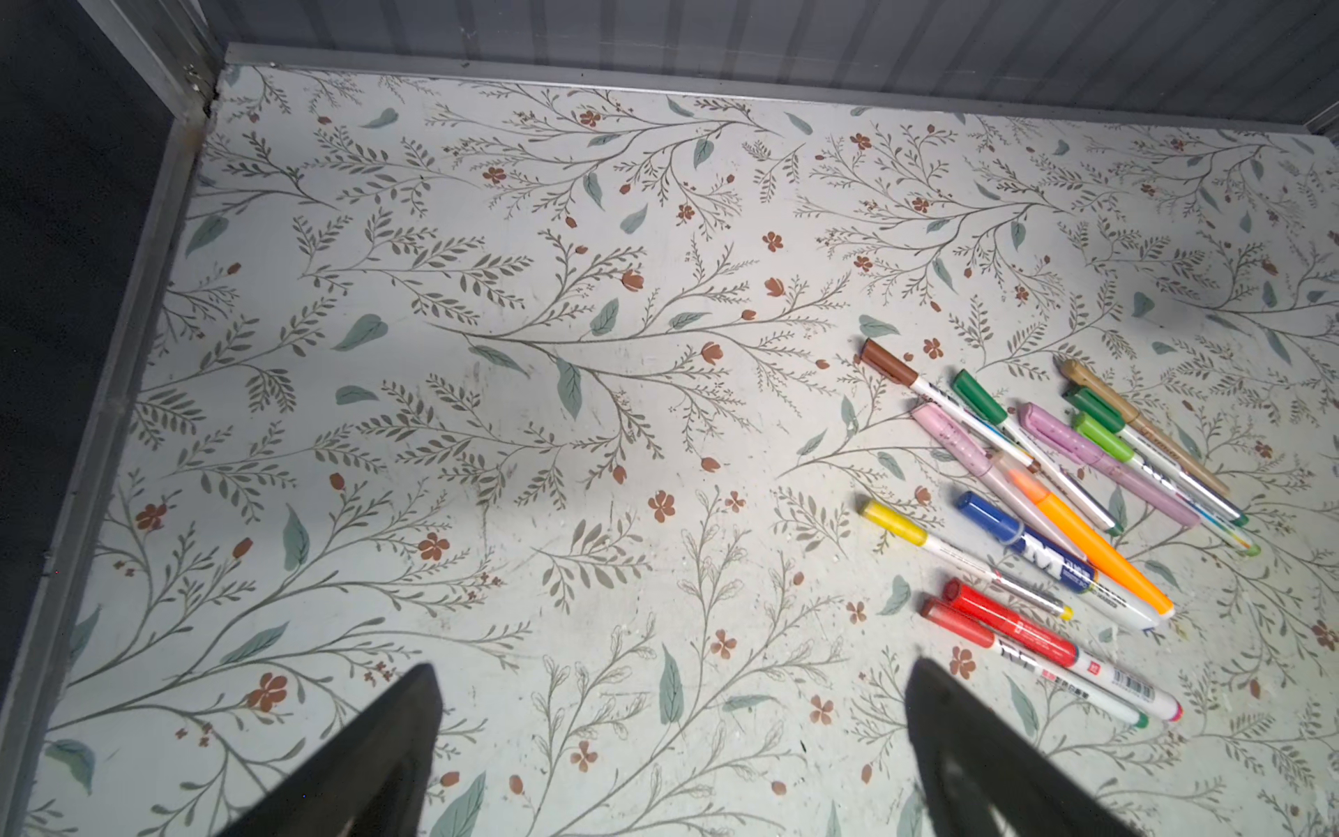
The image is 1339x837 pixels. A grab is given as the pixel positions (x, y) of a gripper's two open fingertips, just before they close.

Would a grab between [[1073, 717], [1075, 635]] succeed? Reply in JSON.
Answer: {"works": true}

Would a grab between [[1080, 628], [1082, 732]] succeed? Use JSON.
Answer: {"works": true}

